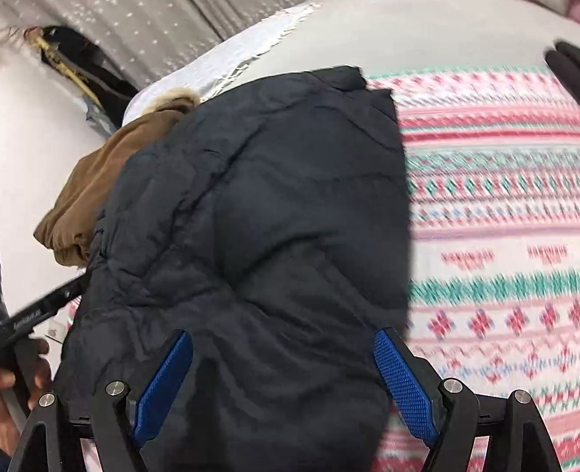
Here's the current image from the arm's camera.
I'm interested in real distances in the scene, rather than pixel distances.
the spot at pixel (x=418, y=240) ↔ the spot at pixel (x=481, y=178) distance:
0.087 meters.
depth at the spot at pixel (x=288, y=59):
0.536 meters.
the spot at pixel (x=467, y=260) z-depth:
0.160 meters.
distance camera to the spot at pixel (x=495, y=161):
0.186 meters.
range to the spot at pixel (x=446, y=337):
0.141 meters.
